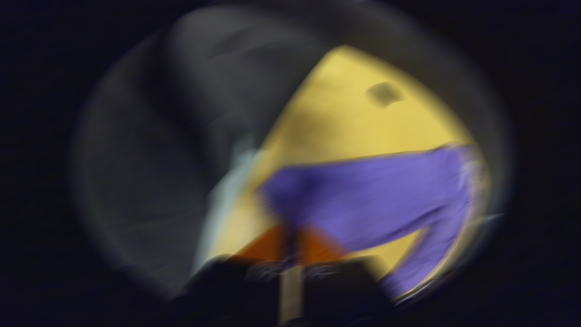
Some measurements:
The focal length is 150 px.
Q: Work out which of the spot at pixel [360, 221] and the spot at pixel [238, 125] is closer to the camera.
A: the spot at pixel [360, 221]
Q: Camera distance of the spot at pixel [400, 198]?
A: 167 mm
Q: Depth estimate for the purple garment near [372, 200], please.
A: 166 mm
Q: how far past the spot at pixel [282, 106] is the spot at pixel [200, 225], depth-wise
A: 143 mm
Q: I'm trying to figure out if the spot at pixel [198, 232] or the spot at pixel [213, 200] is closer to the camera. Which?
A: the spot at pixel [198, 232]
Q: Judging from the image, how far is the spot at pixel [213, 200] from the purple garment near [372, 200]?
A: 911 mm
